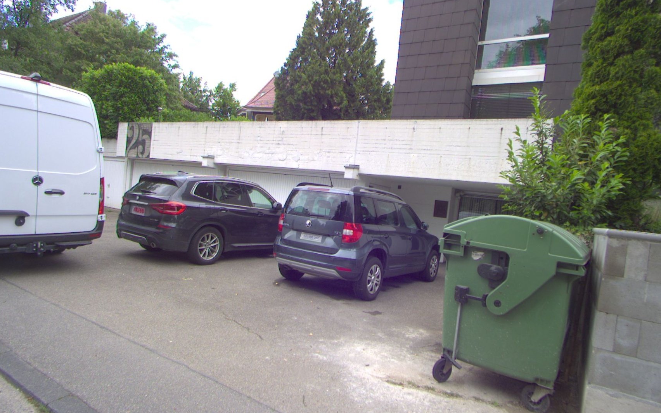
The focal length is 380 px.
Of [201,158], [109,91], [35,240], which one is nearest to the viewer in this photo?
[35,240]

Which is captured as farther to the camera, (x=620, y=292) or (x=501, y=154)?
(x=501, y=154)

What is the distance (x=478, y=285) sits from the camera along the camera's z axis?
122 inches

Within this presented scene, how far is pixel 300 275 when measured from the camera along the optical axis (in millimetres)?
6807

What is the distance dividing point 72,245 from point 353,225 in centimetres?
406

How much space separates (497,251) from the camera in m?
2.95

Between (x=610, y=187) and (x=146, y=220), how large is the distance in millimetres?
6734

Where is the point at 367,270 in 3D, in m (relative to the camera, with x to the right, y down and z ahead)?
(0.55, 0.91, 5.65)

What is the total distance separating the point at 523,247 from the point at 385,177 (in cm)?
709

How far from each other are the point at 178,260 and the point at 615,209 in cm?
697

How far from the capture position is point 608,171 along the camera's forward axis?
12.4 feet

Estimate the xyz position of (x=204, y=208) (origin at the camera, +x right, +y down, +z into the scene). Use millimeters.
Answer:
(-2315, 41, 7035)

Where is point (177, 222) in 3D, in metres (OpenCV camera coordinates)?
(-2.66, 0.28, 6.68)

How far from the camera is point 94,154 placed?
5.92 metres

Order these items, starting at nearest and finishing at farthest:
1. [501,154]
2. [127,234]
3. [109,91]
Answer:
[127,234], [501,154], [109,91]

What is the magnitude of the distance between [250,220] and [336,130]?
365cm

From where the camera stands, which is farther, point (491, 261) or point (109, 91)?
point (109, 91)

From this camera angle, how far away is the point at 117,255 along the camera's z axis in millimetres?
7292

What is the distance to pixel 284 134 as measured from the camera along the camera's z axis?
1115cm

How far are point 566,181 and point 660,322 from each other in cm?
196

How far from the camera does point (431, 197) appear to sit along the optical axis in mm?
11119

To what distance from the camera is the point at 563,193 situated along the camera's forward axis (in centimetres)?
398

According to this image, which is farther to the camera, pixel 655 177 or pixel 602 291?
pixel 655 177
